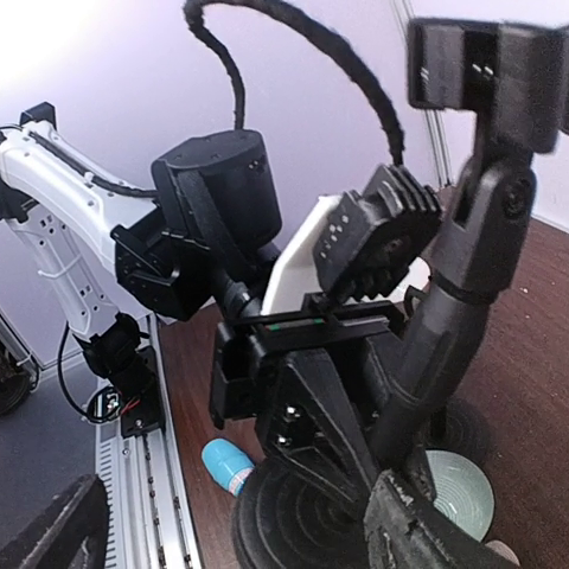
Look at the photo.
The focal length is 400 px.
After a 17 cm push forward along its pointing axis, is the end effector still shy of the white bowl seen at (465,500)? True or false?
False

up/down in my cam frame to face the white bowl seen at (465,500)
Down

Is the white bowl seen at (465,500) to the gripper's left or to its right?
Right

